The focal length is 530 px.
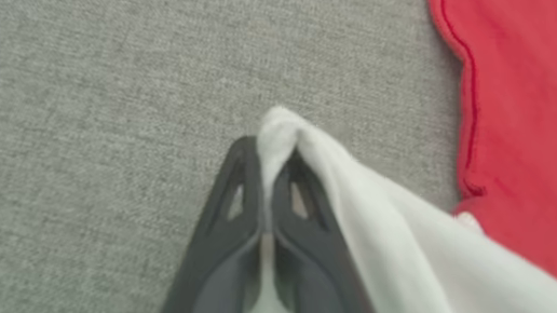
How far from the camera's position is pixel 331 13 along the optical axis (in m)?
0.164

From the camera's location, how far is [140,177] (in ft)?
0.394

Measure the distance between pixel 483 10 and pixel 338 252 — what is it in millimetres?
132

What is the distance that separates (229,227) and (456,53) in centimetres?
11.1

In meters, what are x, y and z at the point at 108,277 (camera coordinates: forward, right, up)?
(0.108, -0.035, -0.025)

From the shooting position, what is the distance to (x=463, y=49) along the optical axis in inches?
6.33

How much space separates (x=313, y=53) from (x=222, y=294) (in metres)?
0.097

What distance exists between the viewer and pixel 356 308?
0.227 ft

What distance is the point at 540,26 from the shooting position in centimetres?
18.3

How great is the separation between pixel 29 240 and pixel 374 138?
0.287ft

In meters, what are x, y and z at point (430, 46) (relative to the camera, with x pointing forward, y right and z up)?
(0.167, 0.048, 0.035)

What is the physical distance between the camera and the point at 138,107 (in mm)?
129

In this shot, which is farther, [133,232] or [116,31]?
[116,31]

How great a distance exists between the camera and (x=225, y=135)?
131 mm

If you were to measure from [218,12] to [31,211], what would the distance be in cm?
7.7

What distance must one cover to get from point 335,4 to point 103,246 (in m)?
0.104

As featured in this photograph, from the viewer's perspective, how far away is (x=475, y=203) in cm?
13.1

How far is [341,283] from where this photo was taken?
0.237 feet

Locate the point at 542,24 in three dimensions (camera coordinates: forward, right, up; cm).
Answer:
(18.5, 9.1, 4.6)
